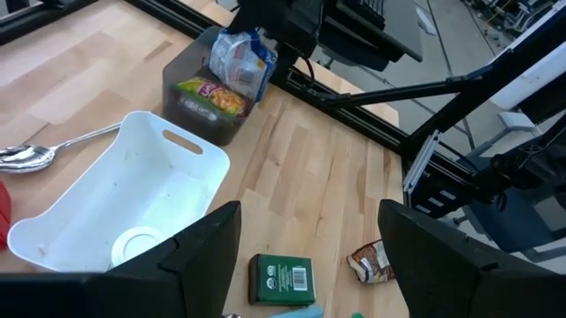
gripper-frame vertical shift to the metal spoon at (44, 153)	2.0 inches down
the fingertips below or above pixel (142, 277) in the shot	above
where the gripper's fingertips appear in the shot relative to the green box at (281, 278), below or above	above
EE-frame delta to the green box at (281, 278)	0.6 inches to the left, then 8.3 inches down, then 7.7 inches forward
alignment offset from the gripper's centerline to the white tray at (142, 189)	7.9 inches to the left, then 4.3 inches down
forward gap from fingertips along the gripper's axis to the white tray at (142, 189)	9.6 inches
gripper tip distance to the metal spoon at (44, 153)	15.0 inches
